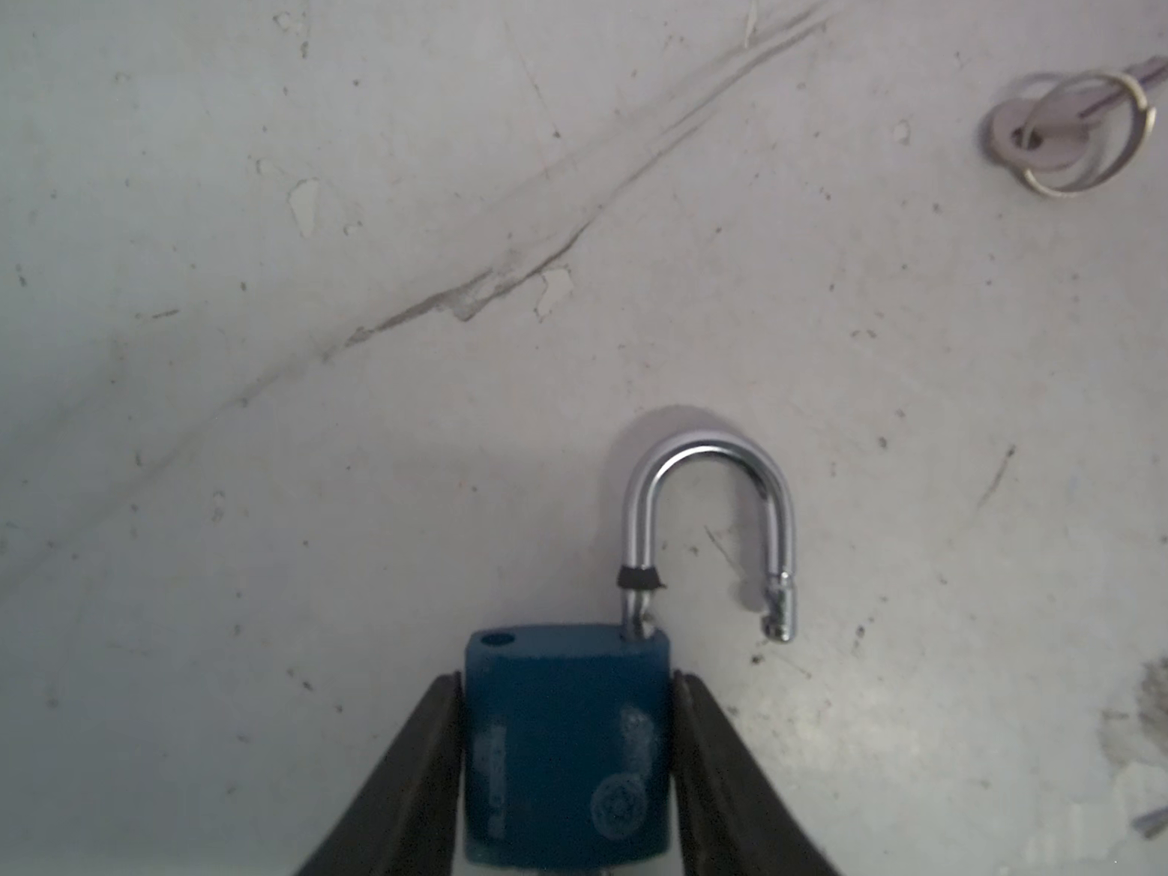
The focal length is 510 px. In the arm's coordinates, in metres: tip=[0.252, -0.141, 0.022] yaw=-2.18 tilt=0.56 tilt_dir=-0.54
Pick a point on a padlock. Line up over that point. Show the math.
Padlock: at (567, 690)
Spot straight below the gripper: (568, 711)
Error right in the picture ≈ 0.000 m
Error up in the picture ≈ 0.006 m
Picture right, in the arm's axes = (cos(yaw), sin(yaw)) = (cos(-2.18), sin(-2.18)) = (-0.572, -0.820)
Picture up, in the arm's axes = (-sin(yaw), cos(yaw)) = (0.820, -0.572)
Move = error right * picture right + error up * picture up = 0.000 * (-0.572, -0.820) + 0.006 * (0.820, -0.572) = (0.005, -0.003) m
New position = tip + move = (0.252, -0.141) + (0.005, -0.003) = (0.257, -0.144) m
Distance to move = sqrt(0.005^2 + (-0.003)^2) = 0.006 m
Lined up before moving (within 0.02 m)? 0.006 < 0.02, so yes
